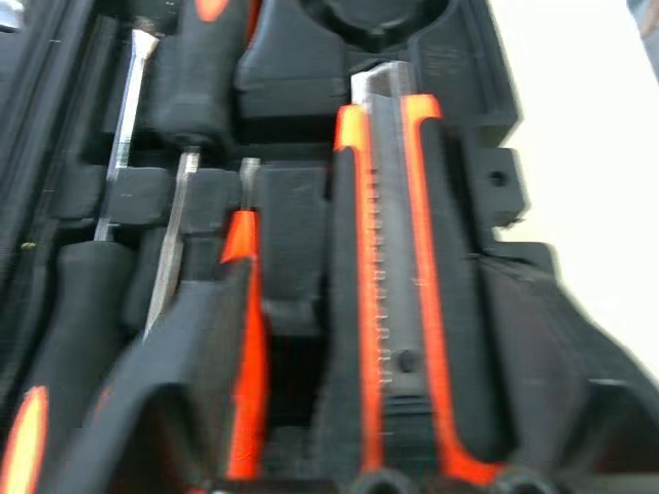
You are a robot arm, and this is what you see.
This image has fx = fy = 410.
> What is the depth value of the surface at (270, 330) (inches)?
It's about 4.2 inches away.
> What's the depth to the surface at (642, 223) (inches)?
The surface at (642, 223) sits about 4.6 inches away.
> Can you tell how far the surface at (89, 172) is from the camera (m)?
Roughly 0.125 metres from the viewpoint.
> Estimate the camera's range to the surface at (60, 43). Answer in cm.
Roughly 13.6 centimetres.
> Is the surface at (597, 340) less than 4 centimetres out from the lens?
no
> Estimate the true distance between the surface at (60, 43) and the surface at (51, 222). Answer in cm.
Roughly 6.5 centimetres in a straight line.
